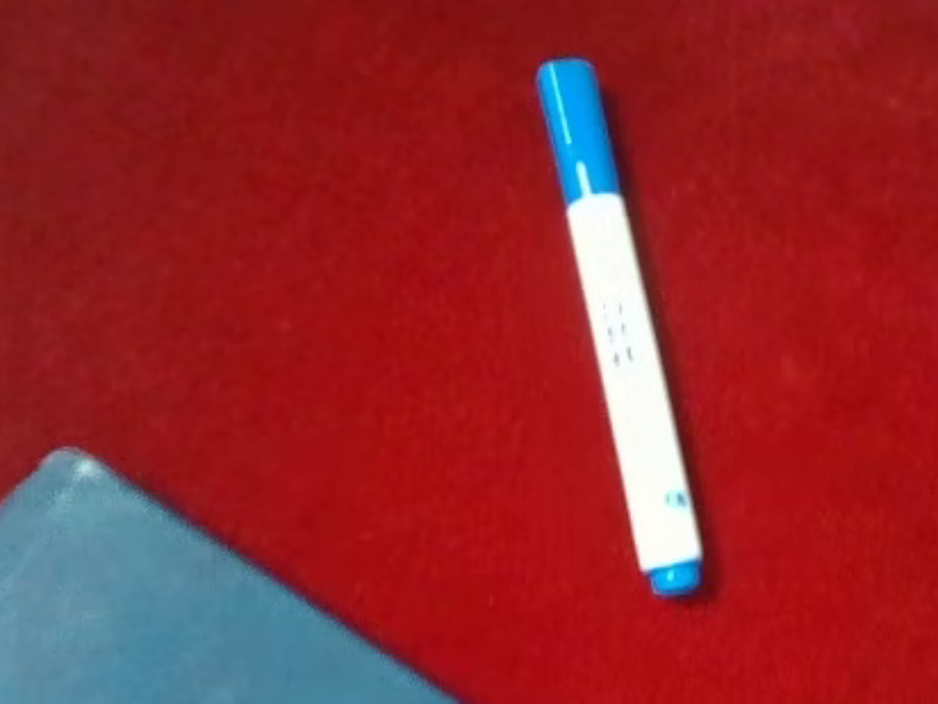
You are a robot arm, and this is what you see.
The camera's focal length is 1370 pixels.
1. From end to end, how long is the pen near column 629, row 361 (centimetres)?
~14.6 cm
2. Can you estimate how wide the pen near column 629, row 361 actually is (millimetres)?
~16 mm
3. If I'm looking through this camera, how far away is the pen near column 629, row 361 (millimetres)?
~361 mm
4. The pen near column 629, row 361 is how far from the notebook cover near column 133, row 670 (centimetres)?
~14.6 cm
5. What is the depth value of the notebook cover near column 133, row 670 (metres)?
~0.337 m
